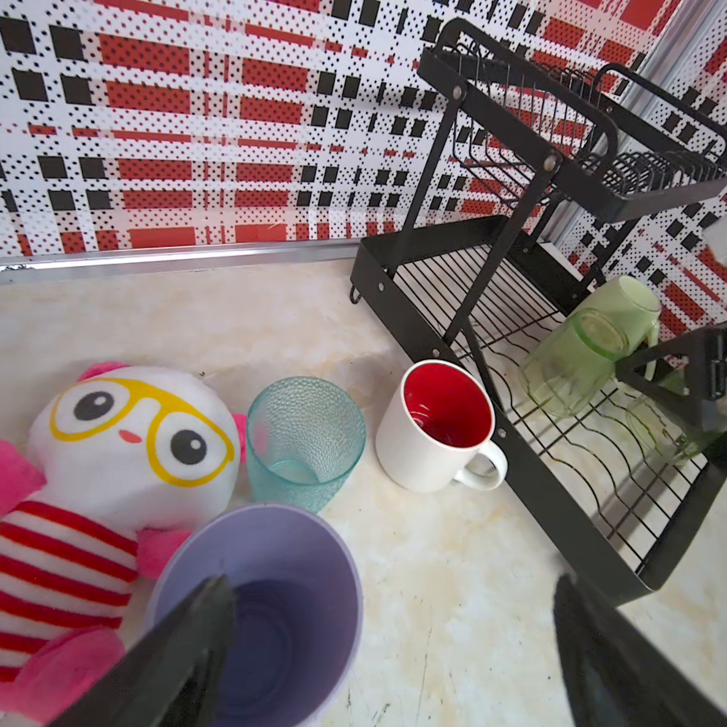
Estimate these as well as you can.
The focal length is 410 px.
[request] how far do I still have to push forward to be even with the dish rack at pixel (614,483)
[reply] 28.4 cm
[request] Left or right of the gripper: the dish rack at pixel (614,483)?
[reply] Right
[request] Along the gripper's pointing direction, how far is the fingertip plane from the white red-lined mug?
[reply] 20.4 cm
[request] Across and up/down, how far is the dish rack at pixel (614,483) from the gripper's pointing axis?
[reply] 24.5 cm right, then 22.4 cm down
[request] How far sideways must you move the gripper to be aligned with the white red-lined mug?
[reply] 1.6 cm right
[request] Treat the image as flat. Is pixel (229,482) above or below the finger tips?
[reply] Above
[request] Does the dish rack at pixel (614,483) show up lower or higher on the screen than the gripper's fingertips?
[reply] Higher
